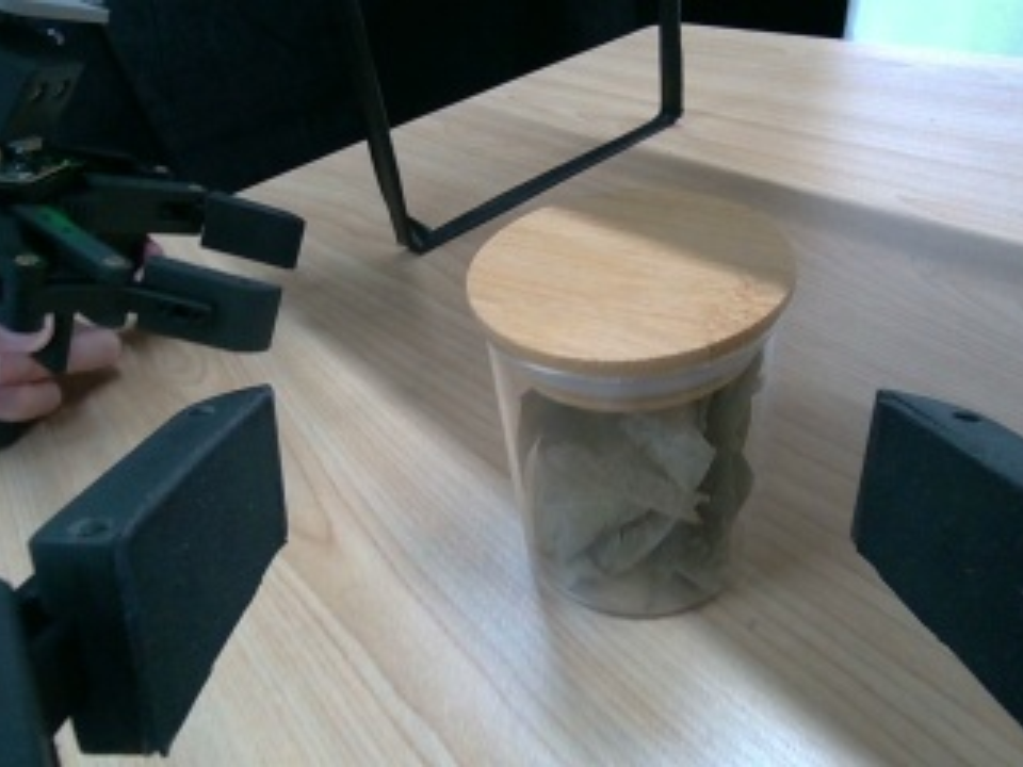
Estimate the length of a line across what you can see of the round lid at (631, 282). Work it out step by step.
Actual span: about 6.4 cm
Edge pixels: (468, 294), (793, 271)
Span in the image = sqrt((793 - 468)^2 + (294 - 271)^2) = 326 px
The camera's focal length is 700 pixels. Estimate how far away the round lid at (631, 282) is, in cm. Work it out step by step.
Distance from the camera = focal length * actual span / span in the image = 700 * 6.4 / 326 = 13.7 cm
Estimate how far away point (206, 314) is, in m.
0.207
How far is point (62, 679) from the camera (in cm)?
6.2
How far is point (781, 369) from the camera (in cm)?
23.8
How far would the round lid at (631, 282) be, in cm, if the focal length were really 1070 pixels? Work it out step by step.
Distance from the camera = focal length * actual span / span in the image = 1070 * 6.4 / 326 = 21.0 cm
